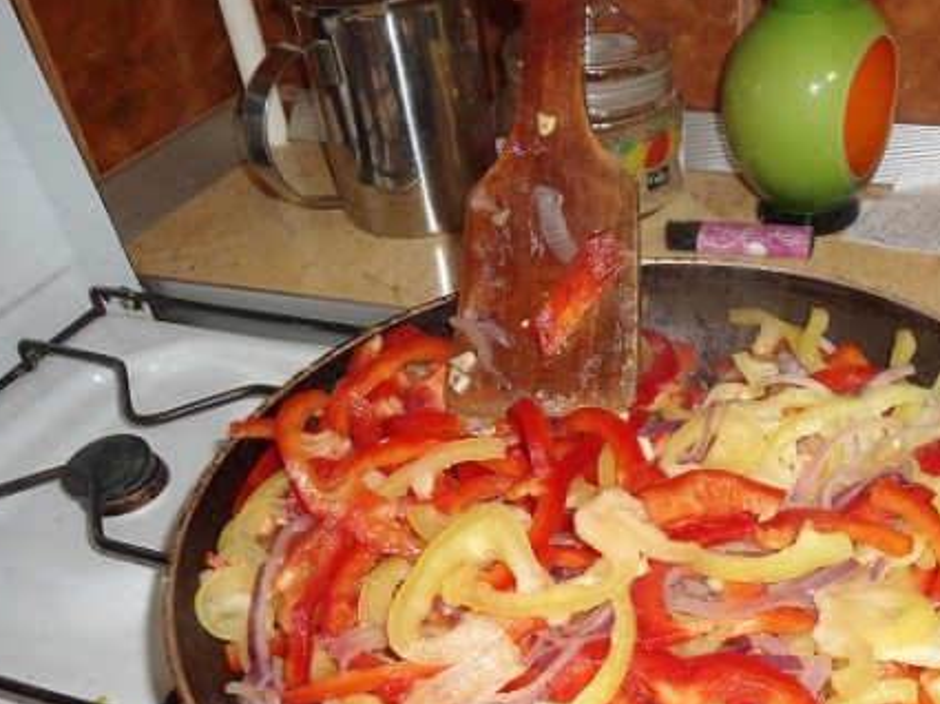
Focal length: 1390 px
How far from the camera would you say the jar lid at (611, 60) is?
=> 69.7 cm or so.
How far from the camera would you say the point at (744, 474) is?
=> 53.1 cm or so.
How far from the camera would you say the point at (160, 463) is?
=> 63.8 cm or so.
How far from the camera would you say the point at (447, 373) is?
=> 56.3 cm or so.
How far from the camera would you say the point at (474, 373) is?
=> 55.8 cm or so.
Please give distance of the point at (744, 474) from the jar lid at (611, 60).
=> That's roughly 27.6 cm.
